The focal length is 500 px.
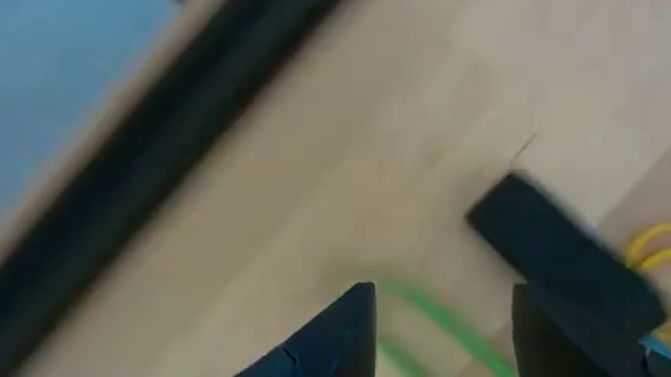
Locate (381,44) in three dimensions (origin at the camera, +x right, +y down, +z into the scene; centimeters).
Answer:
(1.4, -4.1, 14.7)

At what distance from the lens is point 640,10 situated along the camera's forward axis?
13.8 cm

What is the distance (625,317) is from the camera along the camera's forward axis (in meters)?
0.116

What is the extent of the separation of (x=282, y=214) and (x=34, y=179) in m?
0.074

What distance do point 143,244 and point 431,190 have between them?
0.286ft

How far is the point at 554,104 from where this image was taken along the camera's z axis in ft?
0.460

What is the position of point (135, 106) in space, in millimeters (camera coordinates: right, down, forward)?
(-57, -23, 152)

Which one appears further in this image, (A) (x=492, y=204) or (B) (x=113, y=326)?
(B) (x=113, y=326)

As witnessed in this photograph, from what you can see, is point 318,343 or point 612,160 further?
point 612,160

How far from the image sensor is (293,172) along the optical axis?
0.490 ft

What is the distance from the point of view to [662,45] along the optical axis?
13.7 cm

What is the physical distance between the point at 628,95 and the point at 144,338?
0.159 meters

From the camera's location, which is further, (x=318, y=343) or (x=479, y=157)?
(x=479, y=157)

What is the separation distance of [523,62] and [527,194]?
0.040m

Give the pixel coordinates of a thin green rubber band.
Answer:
(448,371)

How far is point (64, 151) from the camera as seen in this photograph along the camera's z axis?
15.4 centimetres

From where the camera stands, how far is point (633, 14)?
0.453 ft

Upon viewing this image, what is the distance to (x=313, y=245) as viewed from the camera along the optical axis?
0.148 metres
